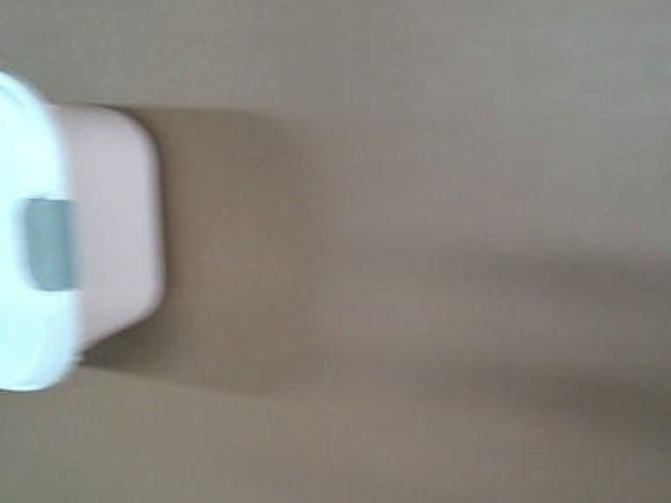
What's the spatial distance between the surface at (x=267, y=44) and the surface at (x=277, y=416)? 13.0 inches.
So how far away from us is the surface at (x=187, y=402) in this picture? 26.5 inches.
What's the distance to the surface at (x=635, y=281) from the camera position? 19.0 inches.
